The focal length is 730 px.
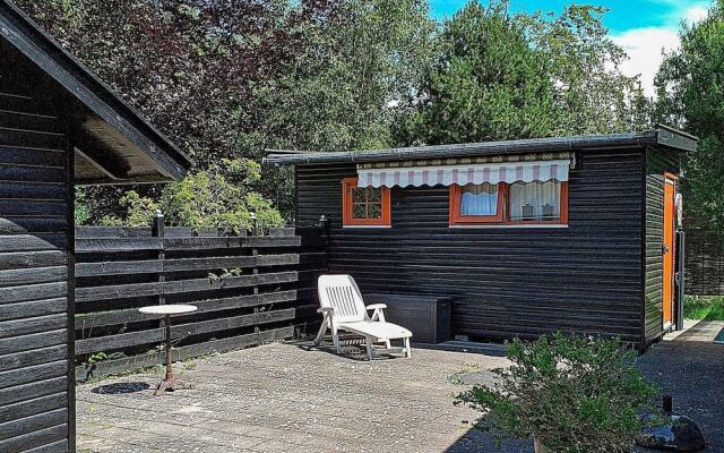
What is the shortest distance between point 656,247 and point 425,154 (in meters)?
3.21

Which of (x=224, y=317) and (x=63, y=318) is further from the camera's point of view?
(x=224, y=317)

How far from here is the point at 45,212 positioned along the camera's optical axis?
12.1 ft

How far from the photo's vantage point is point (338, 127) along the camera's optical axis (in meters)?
18.9

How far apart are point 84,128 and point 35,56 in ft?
2.12

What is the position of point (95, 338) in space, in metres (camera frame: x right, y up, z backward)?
(-2.64, -1.10, -7.22)

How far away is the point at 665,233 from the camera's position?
10.0 m

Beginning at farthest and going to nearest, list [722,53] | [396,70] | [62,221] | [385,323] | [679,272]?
1. [396,70]
2. [722,53]
3. [679,272]
4. [385,323]
5. [62,221]

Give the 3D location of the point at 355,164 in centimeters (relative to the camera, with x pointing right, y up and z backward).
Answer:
(-9, 90, -1067)

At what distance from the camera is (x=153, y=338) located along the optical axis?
784 cm

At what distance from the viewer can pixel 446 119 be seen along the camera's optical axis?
741 inches

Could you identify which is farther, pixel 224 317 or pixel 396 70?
pixel 396 70

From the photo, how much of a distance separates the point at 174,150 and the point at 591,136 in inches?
235

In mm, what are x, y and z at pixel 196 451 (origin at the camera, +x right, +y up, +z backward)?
(-1123, -1522, -4941)

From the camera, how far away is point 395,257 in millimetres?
10438

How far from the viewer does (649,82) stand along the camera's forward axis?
61.4 ft

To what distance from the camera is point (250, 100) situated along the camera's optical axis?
56.7ft

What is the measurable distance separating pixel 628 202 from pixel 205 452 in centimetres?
597

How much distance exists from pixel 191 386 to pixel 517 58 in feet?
50.8

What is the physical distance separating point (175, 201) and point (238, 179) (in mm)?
5193

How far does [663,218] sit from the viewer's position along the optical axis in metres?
9.70

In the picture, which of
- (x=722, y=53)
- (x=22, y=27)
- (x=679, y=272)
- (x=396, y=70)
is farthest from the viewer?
(x=396, y=70)

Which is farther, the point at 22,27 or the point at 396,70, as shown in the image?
the point at 396,70
